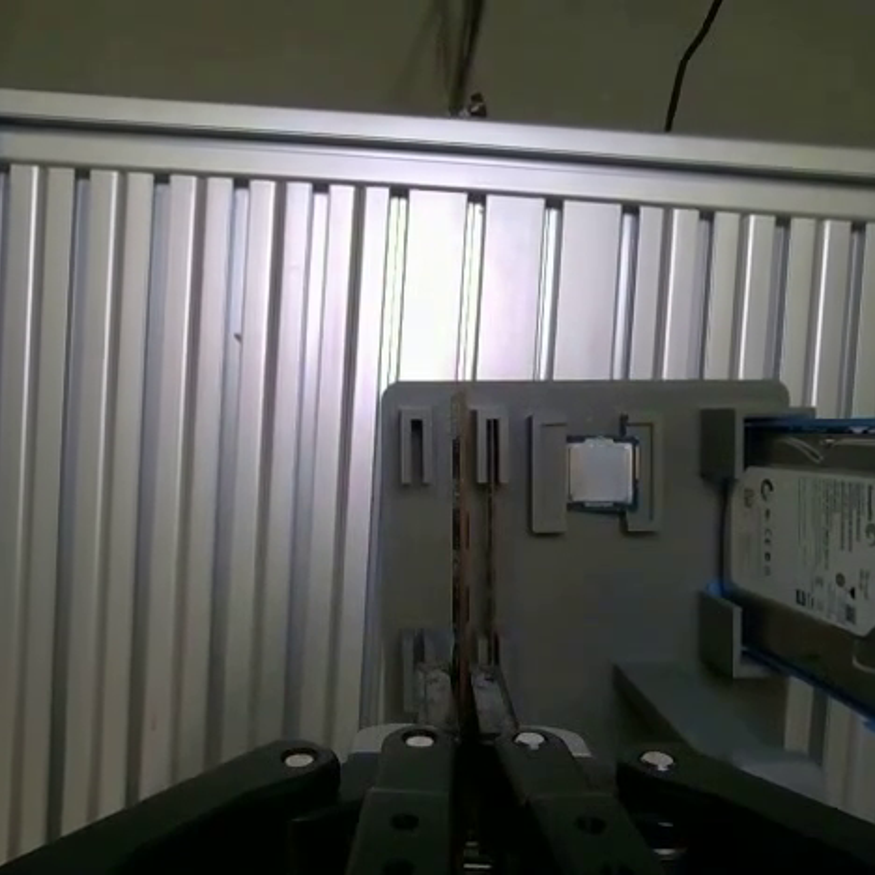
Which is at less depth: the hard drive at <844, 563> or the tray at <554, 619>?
hard drive
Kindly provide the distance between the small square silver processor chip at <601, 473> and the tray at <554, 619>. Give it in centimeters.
7.7
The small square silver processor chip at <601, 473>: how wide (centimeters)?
3.1
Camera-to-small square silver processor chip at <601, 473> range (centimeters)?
35.9
